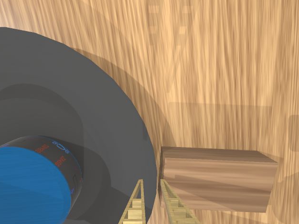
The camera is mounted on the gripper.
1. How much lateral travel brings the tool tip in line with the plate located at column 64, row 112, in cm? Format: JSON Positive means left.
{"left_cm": 7.8}
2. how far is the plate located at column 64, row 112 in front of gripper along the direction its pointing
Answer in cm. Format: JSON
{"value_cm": 3.6}
